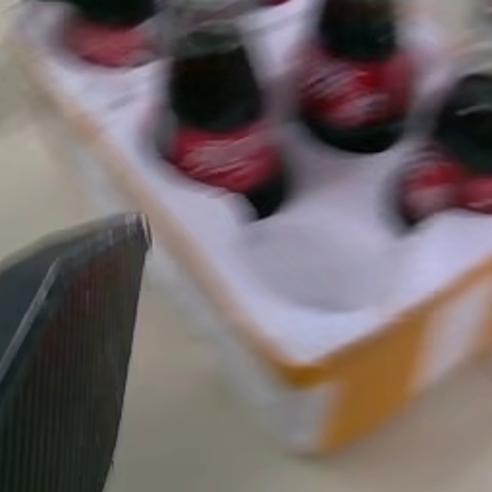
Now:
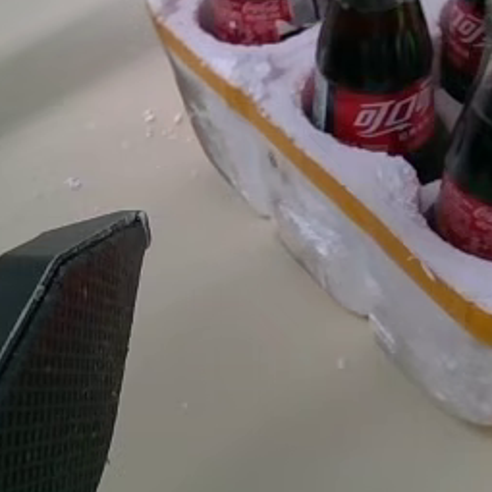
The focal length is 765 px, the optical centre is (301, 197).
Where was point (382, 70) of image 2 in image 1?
[222, 110]
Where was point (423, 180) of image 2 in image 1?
[258, 215]
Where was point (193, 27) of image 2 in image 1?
[45, 50]
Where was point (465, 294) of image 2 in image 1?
[268, 338]
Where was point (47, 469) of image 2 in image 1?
on the gripper
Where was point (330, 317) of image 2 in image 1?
[171, 338]
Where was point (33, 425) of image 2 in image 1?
on the gripper
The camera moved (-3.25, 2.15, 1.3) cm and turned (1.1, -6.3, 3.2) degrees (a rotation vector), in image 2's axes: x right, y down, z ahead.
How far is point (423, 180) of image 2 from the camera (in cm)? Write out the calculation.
Match in image 1: (258, 215)
Lens distortion: small
Corrected for the turn = (258, 215) rotated by (-1.1, 6.3, -3.2) degrees = (344, 230)
Shift in x = 344 − 423 = -79 px
Pixels from centre = 344 − 301 = 43 px
Depth = (focal length × move right − pixels from centre × move ahead) / shift = (765 × (-3.25) − 43 × 1.3) / (-79) = (-2486.25 − 55.9) / (-79) = -2542.15 / (-79) = 32.2 cm
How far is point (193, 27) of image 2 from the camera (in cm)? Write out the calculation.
Match in image 1: (45, 50)
Lens distortion: small
Corrected for the turn = (45, 50) rotated by (-1.1, 6.3, -3.2) degrees = (129, 81)
Shift in x = 129 − 193 = -64 px
Pixels from centre = 129 − 301 = -172 px
Depth = (focal length × move right − pixels from centre × move ahead) / shift = (765 × (-3.25) − (-172) × 1.3) / (-64) = (-2486.25 − (-223.6)) / (-64) = -2262.65 / (-64) = 35.4 cm
